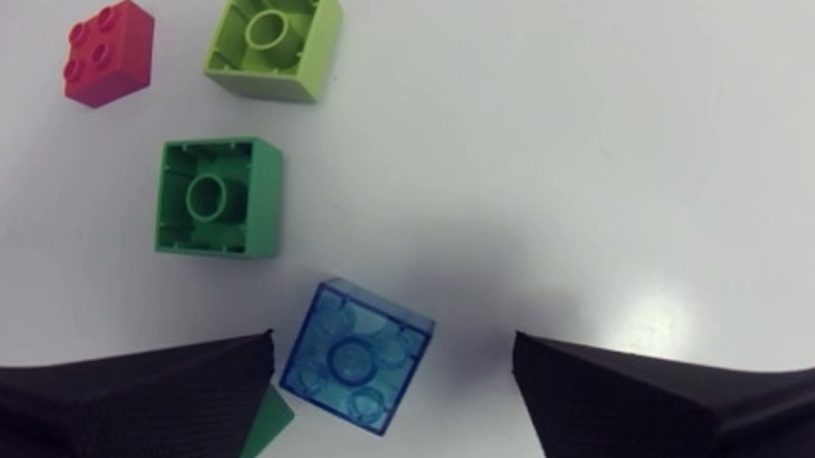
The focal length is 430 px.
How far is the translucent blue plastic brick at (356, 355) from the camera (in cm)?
11.2
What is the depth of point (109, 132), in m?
0.138
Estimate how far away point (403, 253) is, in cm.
12.3
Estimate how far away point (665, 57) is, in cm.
11.6
